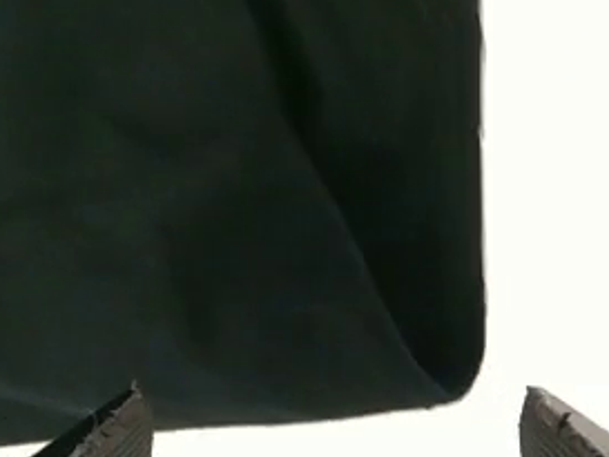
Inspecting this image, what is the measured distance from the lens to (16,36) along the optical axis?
6.81 inches

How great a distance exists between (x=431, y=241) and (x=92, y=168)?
0.072m

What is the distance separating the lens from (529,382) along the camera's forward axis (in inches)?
7.94

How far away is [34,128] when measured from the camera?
0.182 meters

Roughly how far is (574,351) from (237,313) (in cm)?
7.7

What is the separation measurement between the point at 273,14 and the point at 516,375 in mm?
99

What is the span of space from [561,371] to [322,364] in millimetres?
56

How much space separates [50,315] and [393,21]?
99 millimetres

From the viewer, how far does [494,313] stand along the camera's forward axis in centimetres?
19.6

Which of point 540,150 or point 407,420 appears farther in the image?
point 407,420

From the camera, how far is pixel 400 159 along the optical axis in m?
0.180

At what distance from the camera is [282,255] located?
0.190m

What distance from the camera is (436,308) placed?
0.192 meters

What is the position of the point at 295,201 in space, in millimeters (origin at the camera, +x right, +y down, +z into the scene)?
(-2, -5, 185)

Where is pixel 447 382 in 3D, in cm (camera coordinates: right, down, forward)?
(3.3, 3.5, 19.8)

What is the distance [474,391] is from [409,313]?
0.028 meters

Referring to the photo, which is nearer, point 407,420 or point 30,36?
point 30,36

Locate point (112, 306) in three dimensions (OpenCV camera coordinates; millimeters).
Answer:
(-42, 18, 197)

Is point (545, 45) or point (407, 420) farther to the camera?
point (407, 420)

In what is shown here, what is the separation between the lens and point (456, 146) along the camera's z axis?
7.01 inches

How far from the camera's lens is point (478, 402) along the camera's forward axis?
206mm
